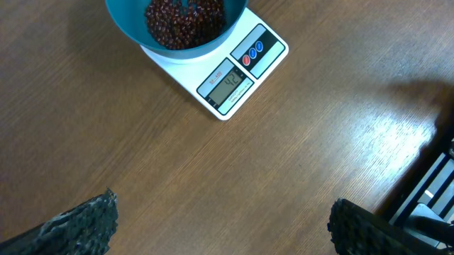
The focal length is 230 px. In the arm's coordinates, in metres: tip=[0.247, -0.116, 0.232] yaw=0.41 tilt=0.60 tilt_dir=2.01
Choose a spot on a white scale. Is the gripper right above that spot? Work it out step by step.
White scale: pixel (221, 76)
Going straight down, the gripper lands at: (228, 175)
Gap right in the image ≈ -0.011 m
Gap up in the image ≈ 0.141 m
Image right, in the arm's axes = (cos(yaw), sin(yaw)) = (cos(0.41), sin(0.41)) = (0.917, 0.399)
Image up, in the arm's axes = (-sin(yaw), cos(yaw)) = (-0.399, 0.917)
Move = gap right × image right + gap up × image up = -0.011 × (0.917, 0.399) + 0.141 × (-0.399, 0.917) = (-0.066, 0.125) m
New position = tip + move = (0.247, -0.116) + (-0.066, 0.125) = (0.181, 0.009) m
Distance to move = √((-0.066)² + 0.125²) = 0.141 m
Lined up (within 0.02 m)? 0.141 ≥ 0.02, so no
